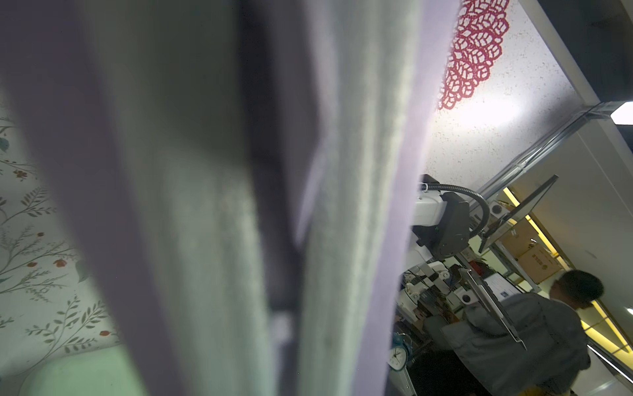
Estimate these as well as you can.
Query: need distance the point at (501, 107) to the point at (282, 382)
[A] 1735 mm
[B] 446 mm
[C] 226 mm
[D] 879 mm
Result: D
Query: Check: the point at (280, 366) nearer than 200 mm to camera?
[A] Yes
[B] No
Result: A
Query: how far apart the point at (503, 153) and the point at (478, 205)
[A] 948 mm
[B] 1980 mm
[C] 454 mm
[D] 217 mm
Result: C
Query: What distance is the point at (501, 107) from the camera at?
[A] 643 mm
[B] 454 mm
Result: A
